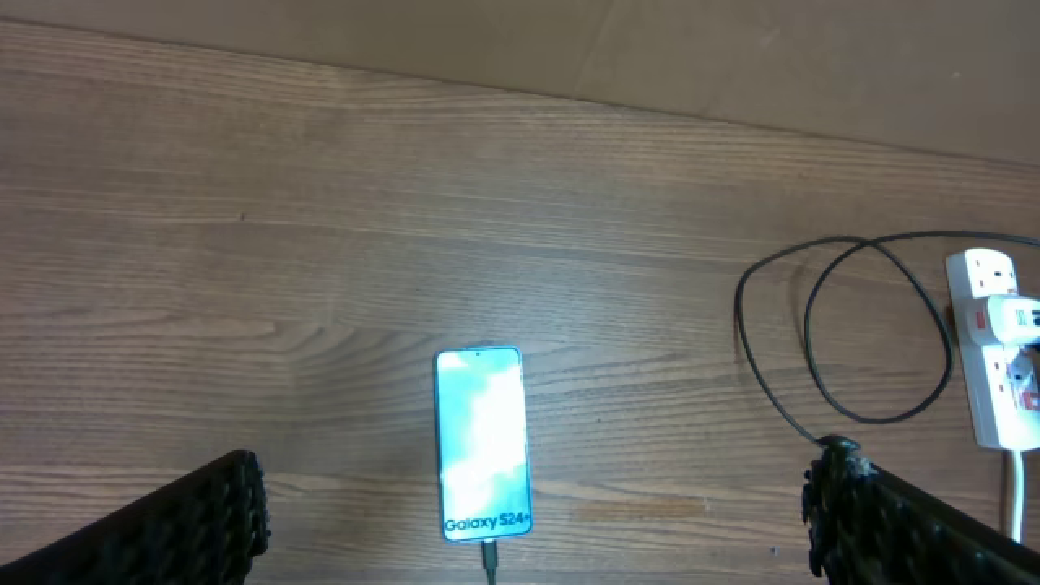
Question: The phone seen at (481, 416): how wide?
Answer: 3.0 inches

